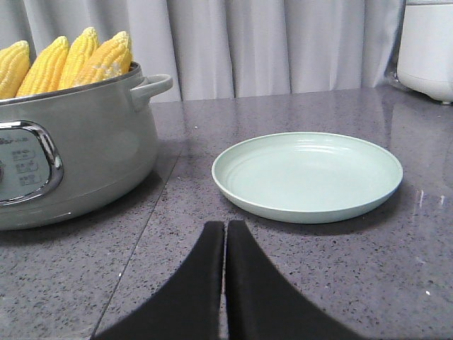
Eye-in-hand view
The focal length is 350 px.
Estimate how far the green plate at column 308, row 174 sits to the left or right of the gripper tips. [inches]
3.8 inches to the right

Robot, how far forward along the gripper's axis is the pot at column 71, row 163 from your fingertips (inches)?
7.8 inches

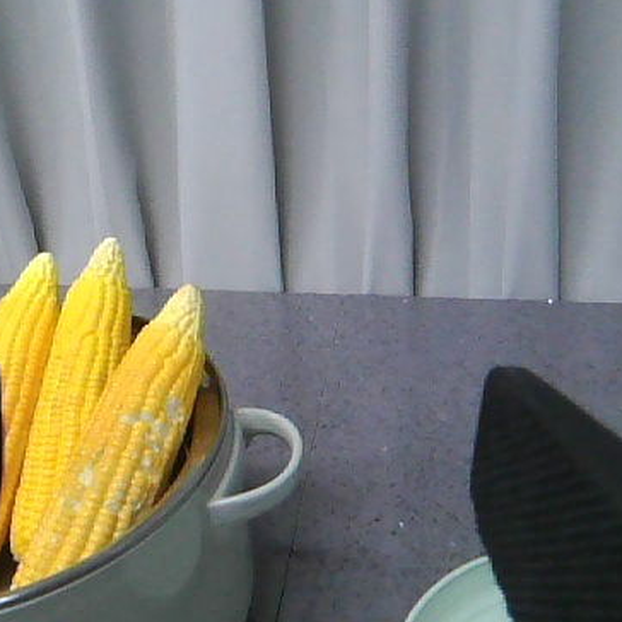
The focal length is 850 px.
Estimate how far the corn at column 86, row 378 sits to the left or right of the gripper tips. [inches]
3.2 inches to the left

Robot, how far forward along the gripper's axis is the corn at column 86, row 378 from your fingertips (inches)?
11.3 inches

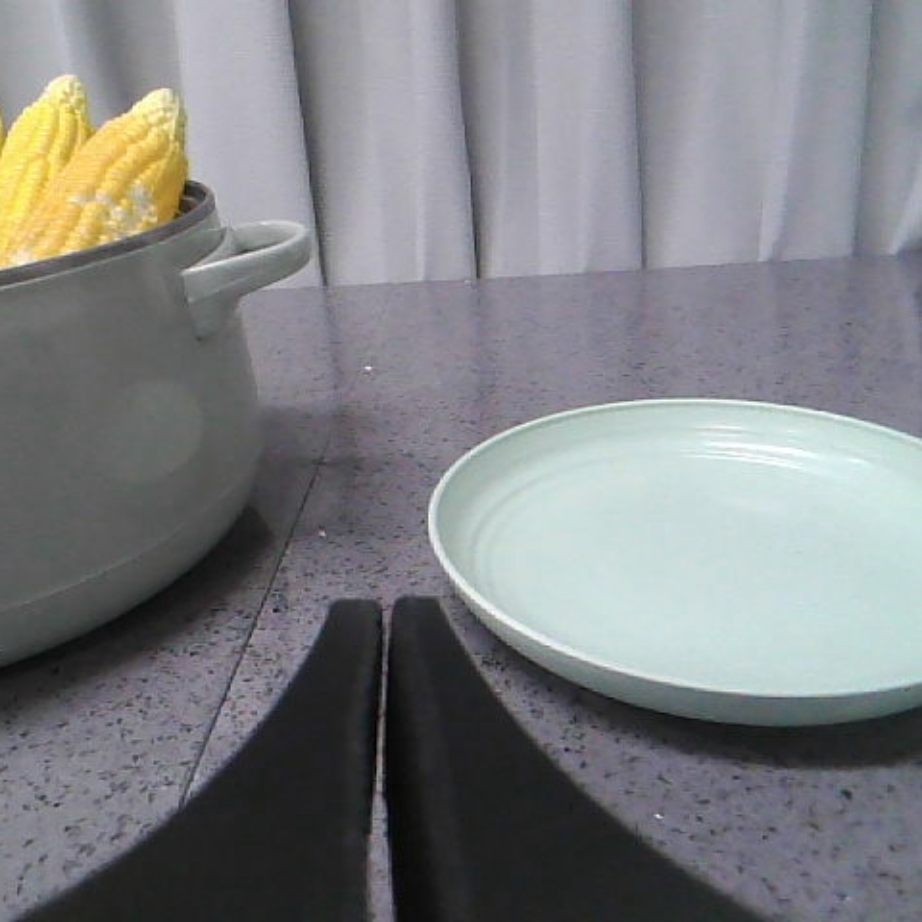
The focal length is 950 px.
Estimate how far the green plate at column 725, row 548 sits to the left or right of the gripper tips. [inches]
4.9 inches to the right

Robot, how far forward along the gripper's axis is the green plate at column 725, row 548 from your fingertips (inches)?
8.1 inches

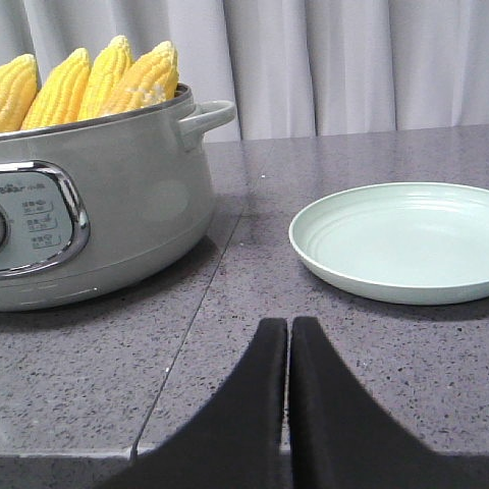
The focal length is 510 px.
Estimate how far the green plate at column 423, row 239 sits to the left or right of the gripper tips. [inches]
4.5 inches to the right

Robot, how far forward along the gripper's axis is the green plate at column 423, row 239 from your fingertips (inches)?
11.2 inches

